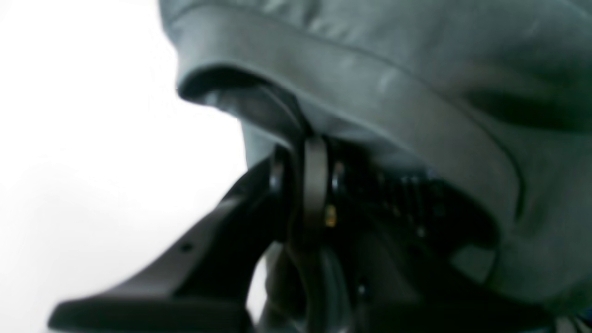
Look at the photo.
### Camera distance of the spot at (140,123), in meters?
0.104

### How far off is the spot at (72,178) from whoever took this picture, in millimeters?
112

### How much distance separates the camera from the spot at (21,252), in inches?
4.9

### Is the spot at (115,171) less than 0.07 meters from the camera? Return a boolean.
False

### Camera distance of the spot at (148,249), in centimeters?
12.3

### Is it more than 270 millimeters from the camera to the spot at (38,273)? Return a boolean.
False

